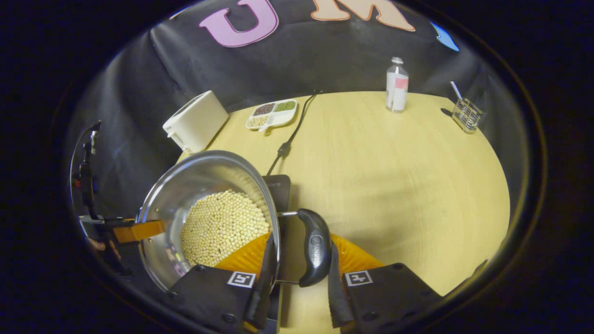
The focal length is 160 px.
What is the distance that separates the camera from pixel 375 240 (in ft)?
0.626

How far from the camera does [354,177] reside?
0.276 m

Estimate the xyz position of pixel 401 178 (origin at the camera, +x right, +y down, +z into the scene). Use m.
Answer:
(0.199, 0.024, 0.242)

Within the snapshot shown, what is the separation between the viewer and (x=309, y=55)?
0.401 m

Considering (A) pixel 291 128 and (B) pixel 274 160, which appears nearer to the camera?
(B) pixel 274 160

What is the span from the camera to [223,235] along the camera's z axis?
7.08 inches

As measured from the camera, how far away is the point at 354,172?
283 millimetres

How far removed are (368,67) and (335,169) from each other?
0.466 metres

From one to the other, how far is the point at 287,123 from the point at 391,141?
292 millimetres

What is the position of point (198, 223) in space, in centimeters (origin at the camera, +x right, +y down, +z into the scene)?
(-16.2, 10.5, 19.9)

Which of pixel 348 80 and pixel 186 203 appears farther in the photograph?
pixel 348 80

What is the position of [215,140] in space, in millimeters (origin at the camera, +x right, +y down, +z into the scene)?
(-293, -111, 490)

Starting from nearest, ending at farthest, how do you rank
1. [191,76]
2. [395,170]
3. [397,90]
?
[395,170] < [397,90] < [191,76]

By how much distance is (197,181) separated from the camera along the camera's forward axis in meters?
0.221

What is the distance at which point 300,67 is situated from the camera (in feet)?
1.475

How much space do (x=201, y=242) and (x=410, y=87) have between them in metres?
0.820

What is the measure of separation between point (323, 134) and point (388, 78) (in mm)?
273

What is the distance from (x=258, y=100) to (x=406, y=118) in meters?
0.569

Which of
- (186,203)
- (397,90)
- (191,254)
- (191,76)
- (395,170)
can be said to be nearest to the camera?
(191,254)

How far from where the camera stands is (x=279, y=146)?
0.378 metres

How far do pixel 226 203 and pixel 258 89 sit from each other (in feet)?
1.793

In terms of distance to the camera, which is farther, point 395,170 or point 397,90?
point 397,90

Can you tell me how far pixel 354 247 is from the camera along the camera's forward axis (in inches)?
3.97
